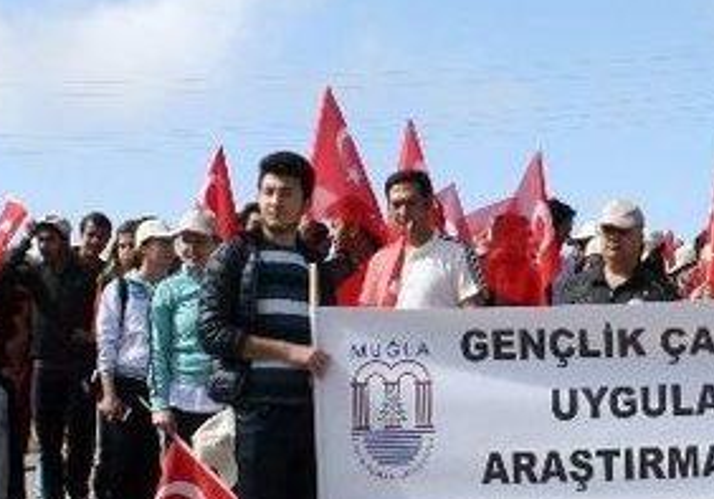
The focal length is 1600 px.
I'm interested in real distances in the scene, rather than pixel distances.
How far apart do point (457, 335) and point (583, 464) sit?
80 centimetres

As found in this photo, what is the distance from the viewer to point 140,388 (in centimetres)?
937

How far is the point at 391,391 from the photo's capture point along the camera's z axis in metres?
6.97

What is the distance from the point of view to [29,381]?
11.4 metres

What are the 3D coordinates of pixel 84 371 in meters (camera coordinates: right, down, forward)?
(-1.84, 0.83, 11.12)

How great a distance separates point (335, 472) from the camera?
686 centimetres

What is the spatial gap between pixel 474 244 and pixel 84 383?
2.82 meters

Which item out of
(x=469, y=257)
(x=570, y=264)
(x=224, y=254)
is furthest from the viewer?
(x=570, y=264)

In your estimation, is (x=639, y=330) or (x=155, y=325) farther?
(x=155, y=325)

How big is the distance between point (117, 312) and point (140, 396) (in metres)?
0.51

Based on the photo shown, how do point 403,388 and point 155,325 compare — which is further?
point 155,325

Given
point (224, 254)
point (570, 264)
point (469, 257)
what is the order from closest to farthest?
point (224, 254)
point (469, 257)
point (570, 264)

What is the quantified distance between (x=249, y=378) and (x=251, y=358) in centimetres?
8

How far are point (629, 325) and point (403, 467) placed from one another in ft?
3.88

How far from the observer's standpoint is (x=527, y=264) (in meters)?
10.3

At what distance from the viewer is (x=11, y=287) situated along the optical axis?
35.0 ft

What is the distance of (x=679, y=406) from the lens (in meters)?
6.95

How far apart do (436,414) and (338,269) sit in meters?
2.44

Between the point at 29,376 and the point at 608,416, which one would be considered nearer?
the point at 608,416

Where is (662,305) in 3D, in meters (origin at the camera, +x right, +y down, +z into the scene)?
(1.35, 0.25, 7.03)

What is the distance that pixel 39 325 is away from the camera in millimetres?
10949

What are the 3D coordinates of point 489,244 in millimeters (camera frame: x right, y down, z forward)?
(869, -34, 10476)

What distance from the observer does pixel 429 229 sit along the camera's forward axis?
7.93m
